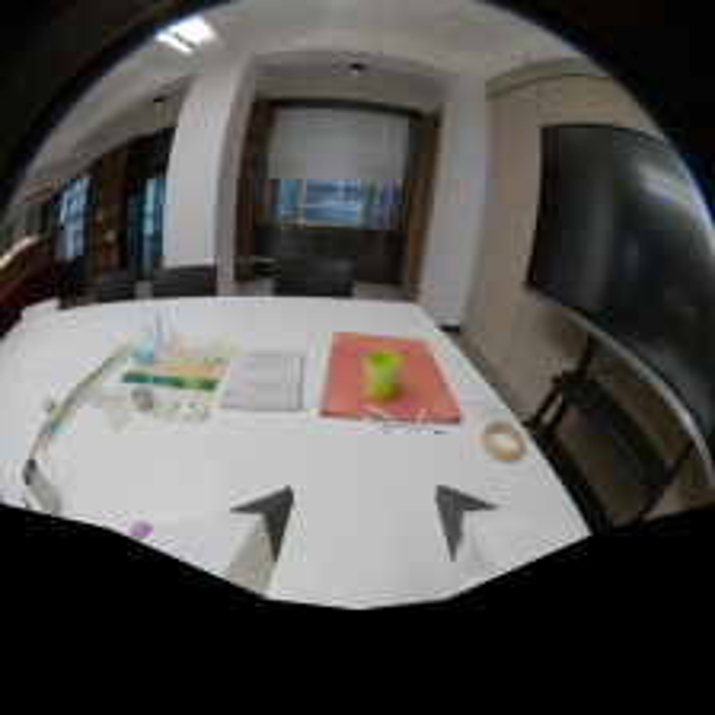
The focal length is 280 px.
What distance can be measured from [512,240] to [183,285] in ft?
8.282

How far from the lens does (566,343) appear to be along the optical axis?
1.442m

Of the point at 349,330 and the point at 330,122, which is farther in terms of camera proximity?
the point at 330,122

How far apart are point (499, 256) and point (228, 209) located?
2.805 metres

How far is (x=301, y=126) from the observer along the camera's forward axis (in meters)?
3.250

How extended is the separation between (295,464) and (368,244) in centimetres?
471.2

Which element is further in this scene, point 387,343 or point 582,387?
point 582,387

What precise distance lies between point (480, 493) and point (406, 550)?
0.169 m

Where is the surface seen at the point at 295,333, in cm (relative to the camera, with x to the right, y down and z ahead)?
(-19.8, -8.2, 86.8)

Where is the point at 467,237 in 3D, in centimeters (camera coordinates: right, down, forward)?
(111.9, -124.1, 249.5)

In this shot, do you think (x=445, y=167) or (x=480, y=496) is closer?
(x=480, y=496)

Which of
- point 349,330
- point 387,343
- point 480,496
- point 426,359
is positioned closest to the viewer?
point 480,496

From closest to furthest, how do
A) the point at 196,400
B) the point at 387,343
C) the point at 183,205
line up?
the point at 196,400 < the point at 387,343 < the point at 183,205

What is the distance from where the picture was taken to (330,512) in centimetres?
35.4

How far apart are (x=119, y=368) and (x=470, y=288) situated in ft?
9.653

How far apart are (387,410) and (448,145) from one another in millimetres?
3128

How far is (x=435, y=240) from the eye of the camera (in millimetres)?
2858

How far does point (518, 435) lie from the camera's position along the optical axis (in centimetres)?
50.1

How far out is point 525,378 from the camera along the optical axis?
74.28 inches

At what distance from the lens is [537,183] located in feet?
4.868

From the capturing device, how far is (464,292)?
278.4 centimetres

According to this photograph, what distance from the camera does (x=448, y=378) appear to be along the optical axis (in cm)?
71.7

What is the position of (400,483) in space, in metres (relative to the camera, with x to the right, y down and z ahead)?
(0.068, 0.198, 0.411)
